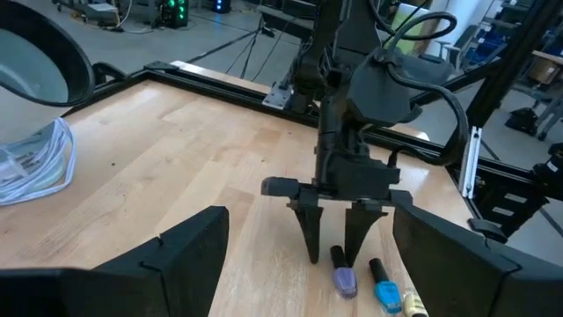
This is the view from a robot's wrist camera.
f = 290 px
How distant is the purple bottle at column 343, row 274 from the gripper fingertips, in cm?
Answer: 24.3 cm
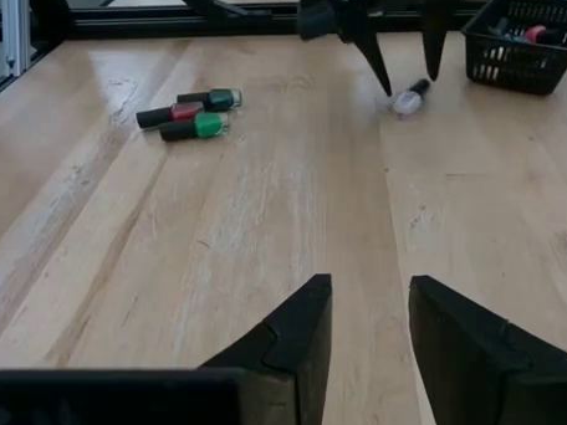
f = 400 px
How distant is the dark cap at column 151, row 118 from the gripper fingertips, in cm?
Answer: 33.9 cm
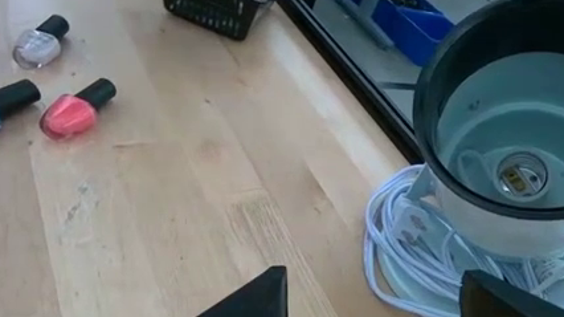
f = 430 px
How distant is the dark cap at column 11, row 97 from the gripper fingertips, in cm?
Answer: 27.8 cm
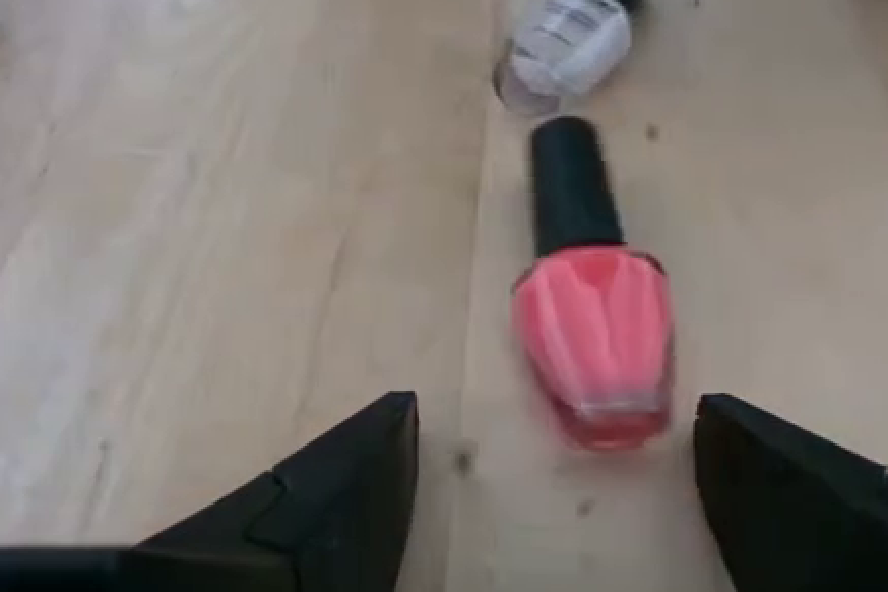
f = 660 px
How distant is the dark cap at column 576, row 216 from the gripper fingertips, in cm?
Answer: 3.3 cm
